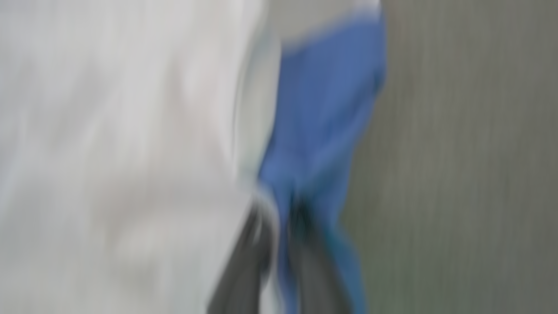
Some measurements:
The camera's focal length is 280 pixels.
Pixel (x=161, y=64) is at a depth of 145 mm.
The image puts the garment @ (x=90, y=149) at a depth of 149 mm.
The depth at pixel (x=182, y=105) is 139 mm.
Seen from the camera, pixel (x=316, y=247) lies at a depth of 76 mm.
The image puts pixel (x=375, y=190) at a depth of 123 mm.
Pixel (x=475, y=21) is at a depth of 130 mm.
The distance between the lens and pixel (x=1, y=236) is 159 mm.
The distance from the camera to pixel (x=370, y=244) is 121 mm.
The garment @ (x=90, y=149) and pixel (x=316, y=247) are 138 mm apart.
